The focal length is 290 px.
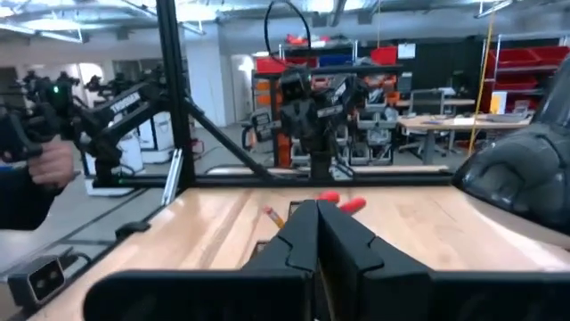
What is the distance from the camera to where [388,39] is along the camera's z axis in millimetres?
4141

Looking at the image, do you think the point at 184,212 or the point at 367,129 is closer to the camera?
the point at 184,212

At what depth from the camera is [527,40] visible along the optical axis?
3.952 metres

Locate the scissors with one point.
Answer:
[355, 204]

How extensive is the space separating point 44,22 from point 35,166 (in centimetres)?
565.9

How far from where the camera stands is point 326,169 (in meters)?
0.748

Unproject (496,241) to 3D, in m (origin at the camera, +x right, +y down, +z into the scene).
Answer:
(0.337, 0.126, 0.461)

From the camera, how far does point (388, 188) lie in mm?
710

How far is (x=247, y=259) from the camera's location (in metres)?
0.444

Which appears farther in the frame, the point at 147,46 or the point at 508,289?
the point at 147,46

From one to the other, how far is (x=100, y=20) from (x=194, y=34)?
1428mm

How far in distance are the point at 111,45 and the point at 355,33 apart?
3.807 meters

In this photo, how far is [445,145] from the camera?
12.842 feet

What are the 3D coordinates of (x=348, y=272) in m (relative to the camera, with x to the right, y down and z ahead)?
(0.014, 0.024, 0.064)

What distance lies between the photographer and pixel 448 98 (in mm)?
3889

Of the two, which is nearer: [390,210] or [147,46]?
[390,210]

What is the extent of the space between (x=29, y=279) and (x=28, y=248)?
2466 millimetres

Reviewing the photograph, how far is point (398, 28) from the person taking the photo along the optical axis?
412.2cm
